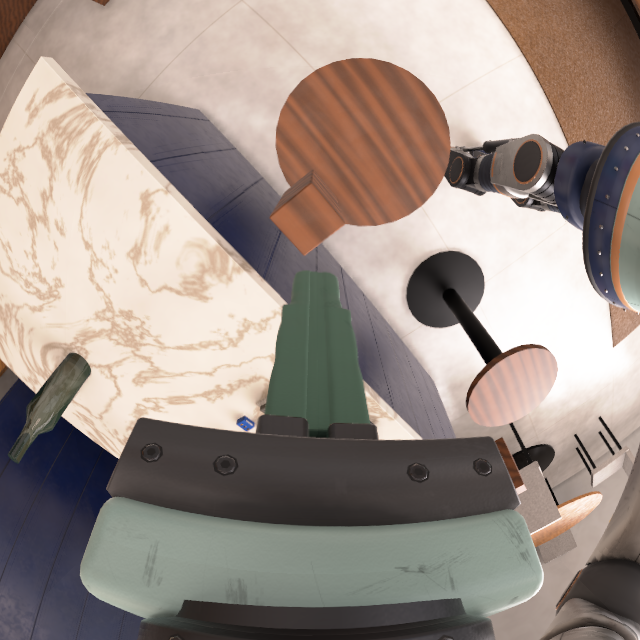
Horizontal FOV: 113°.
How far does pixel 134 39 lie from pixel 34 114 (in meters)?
1.089

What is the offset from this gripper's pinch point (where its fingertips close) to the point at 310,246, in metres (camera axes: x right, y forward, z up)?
(-0.008, 0.187, 0.064)

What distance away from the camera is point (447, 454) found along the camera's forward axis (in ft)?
0.199

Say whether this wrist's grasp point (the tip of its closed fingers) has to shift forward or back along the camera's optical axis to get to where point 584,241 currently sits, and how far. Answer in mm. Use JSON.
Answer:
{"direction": "forward", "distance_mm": 209}

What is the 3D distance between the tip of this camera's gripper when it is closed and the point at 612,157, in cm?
49.8

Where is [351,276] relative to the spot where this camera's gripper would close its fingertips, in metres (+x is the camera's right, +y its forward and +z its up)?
(0.154, 1.376, 0.192)

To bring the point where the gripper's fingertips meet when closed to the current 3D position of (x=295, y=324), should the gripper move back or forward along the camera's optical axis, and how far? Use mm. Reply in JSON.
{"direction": "back", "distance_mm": 51}

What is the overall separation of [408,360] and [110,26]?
2.239 metres

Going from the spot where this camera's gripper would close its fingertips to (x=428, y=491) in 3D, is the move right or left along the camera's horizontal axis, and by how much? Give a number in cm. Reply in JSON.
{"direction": "right", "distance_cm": 2.3}

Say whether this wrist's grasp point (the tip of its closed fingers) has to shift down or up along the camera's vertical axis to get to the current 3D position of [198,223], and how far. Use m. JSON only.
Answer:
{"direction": "up", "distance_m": 0.137}

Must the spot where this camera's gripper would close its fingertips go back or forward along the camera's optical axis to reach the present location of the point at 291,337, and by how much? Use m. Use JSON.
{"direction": "back", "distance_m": 0.058}

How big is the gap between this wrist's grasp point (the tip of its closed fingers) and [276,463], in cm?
12.0

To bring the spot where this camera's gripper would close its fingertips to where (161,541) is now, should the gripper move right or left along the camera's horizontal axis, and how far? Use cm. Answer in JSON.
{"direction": "left", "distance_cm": 2.2}

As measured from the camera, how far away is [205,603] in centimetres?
2.9

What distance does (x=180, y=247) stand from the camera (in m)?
0.498

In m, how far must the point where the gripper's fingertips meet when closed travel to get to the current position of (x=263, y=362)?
0.480

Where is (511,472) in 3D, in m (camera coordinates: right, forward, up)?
(0.543, 0.736, -0.433)

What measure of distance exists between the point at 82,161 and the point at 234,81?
97.6cm

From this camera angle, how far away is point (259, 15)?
90.0 cm

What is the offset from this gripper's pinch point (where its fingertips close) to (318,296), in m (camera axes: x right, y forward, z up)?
(0.002, -0.028, -0.007)
